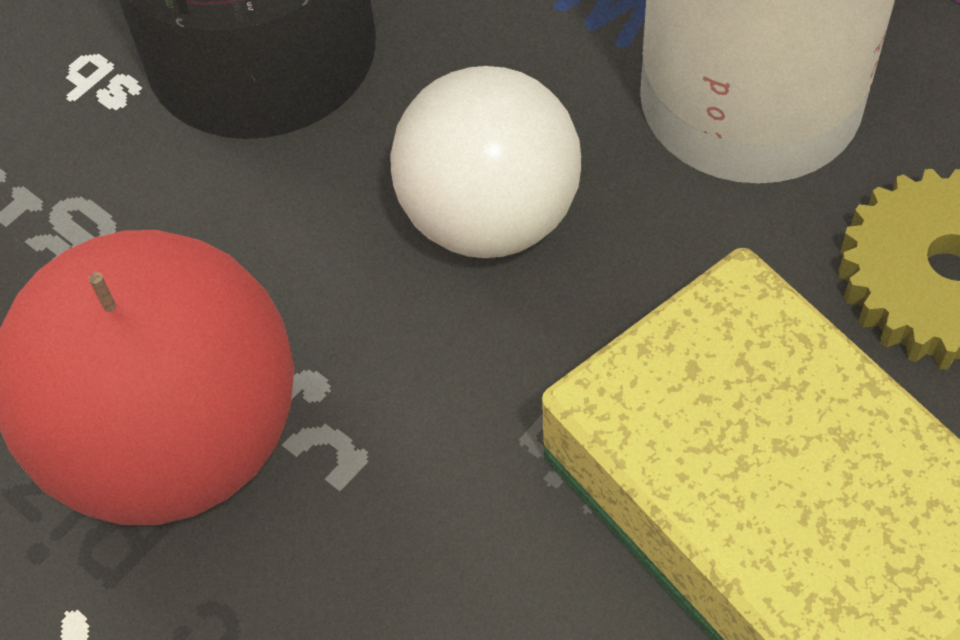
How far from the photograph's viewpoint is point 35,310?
0.940 ft

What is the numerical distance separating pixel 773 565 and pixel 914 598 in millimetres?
26

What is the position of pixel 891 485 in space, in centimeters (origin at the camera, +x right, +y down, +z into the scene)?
(7.8, 3.2, 28.5)

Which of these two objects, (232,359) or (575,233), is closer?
(232,359)

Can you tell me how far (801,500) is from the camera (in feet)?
0.932

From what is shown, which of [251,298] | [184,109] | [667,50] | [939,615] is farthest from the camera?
[184,109]

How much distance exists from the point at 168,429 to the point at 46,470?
0.027 m

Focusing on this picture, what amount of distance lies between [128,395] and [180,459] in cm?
1.6

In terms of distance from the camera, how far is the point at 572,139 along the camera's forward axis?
32.8 cm

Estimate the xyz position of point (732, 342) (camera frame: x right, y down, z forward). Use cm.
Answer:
(5.1, 0.5, 30.2)

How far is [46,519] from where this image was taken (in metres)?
0.321

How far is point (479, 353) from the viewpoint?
33.7 centimetres

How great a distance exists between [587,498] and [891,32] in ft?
0.500

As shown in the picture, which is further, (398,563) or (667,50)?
(667,50)

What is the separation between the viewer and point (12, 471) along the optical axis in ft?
1.074

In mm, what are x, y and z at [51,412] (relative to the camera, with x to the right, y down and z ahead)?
(-80, 17, 279)

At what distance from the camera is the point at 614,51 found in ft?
1.247

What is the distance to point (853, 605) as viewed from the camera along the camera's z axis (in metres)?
0.273

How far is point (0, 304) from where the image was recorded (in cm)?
35.0

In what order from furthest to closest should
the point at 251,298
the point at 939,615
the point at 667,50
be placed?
the point at 667,50, the point at 251,298, the point at 939,615

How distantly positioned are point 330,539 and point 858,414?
112mm

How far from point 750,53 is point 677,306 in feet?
0.189
